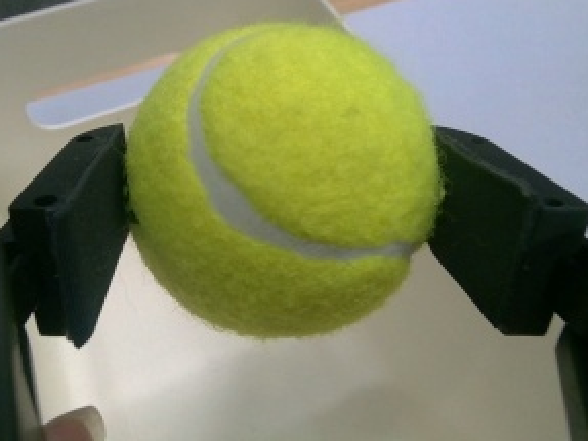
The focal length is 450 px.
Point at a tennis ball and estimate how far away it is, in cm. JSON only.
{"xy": [283, 165], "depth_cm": 8.3}
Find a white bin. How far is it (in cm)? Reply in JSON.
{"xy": [416, 376], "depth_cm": 24.0}
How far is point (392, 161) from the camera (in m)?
0.087
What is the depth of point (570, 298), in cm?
7.7
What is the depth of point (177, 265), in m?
0.094
